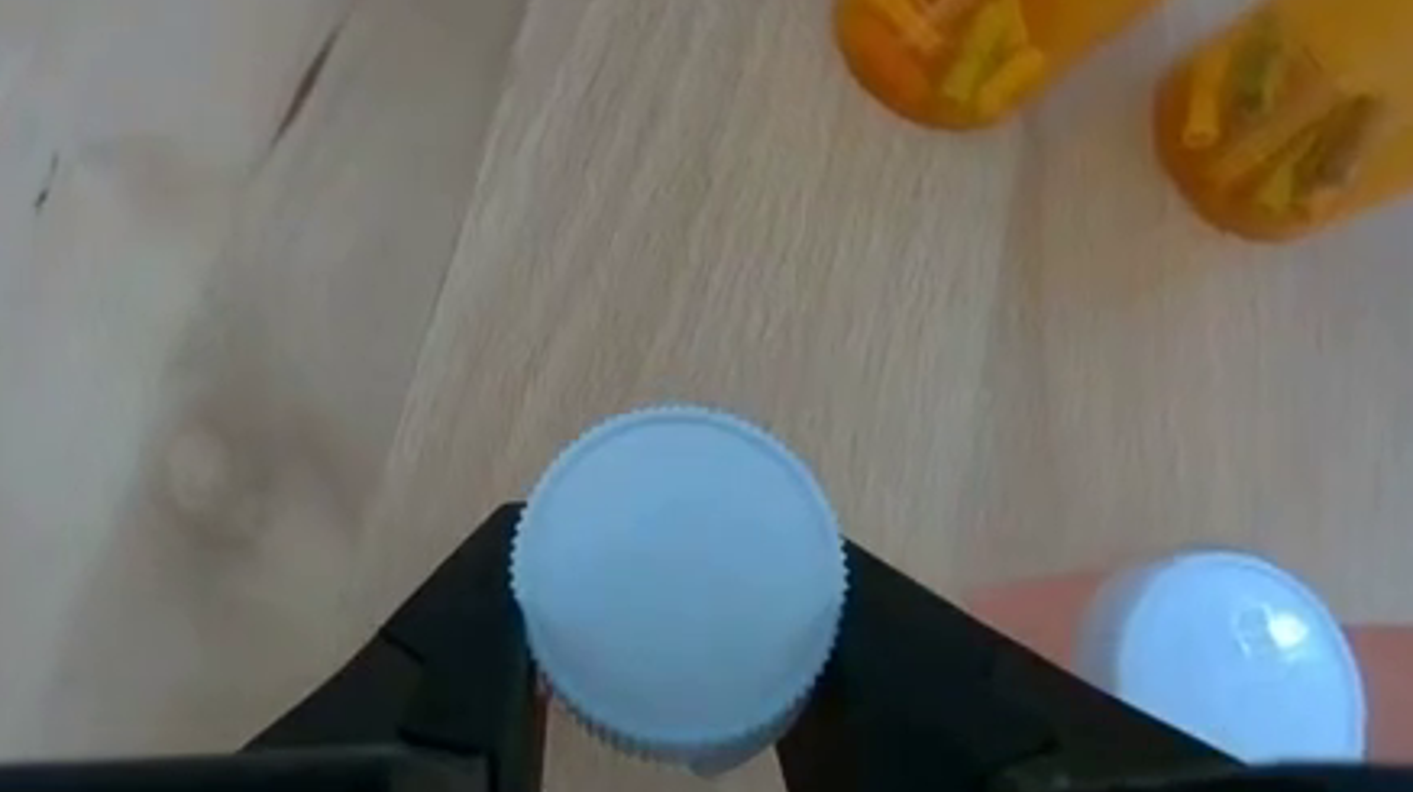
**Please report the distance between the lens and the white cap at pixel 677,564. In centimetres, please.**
About 8.2 cm from the camera.

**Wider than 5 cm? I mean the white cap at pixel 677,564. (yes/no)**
no

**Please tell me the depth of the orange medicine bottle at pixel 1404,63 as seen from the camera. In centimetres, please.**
14.2 cm from the camera.

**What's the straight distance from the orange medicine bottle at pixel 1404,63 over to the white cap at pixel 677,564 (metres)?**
That's roughly 0.135 m.

